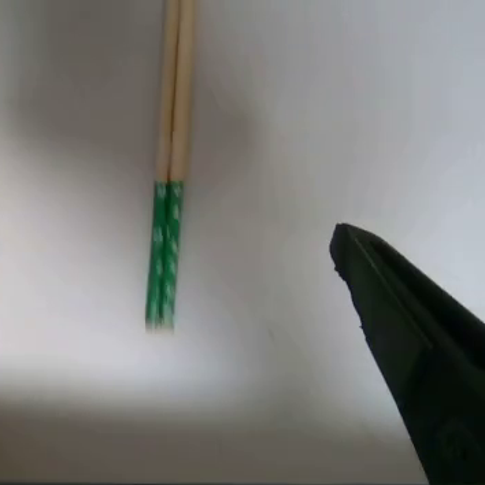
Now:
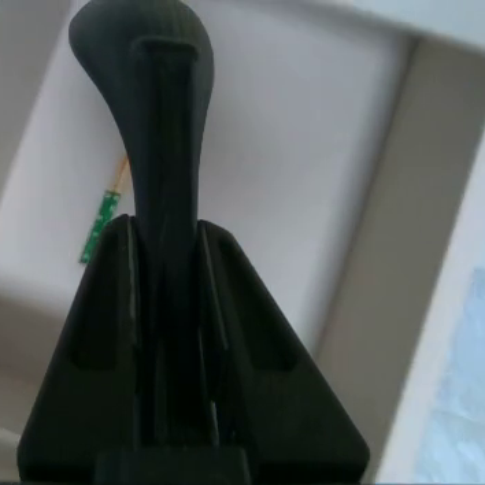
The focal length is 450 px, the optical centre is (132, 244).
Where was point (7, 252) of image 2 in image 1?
[15, 340]
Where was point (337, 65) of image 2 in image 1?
out of view
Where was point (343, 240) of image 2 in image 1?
out of view
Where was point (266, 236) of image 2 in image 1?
out of view
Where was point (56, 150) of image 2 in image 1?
[34, 136]
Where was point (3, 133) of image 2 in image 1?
out of view
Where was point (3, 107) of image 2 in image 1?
out of view
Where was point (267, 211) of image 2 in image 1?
[482, 122]
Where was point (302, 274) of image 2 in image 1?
out of view
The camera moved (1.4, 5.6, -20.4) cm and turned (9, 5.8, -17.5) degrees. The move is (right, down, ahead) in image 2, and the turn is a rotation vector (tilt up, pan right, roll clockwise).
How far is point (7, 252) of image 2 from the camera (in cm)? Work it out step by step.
Same point in image 1: (15, 340)
Lens distortion: small
With the camera's turn undone = (15, 340) rotated by (-9, -5.8, 17.5) degrees = (-77, 370)
Disparity in y = 370 − 252 = 118 px
Pixels from centre = 370 − 244 = 126 px
Depth = (focal length × move down − pixels from centre × move ahead) / disparity = (450 × 5.6 − 126 × (-20.4)) / 118 = (2520 − (-2570.4)) / 118 = 5090.4 / 118 = 43.1 cm
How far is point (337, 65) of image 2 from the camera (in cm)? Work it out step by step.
Same point in image 1: out of view, so can't triangulate
Depth by eye ≈ 42.5 cm
